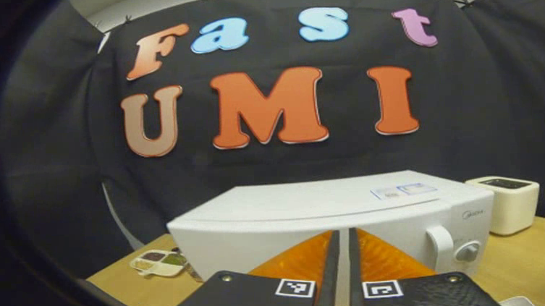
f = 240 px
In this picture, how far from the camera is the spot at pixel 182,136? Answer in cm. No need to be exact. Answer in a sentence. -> It's 84cm away.
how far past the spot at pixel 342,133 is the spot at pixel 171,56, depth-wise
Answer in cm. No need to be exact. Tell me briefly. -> 18cm, approximately.
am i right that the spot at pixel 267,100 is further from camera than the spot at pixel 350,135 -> yep
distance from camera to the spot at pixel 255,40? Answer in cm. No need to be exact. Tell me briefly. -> Estimated at 82cm.
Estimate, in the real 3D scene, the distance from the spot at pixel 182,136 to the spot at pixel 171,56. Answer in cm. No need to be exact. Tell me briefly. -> roughly 40cm
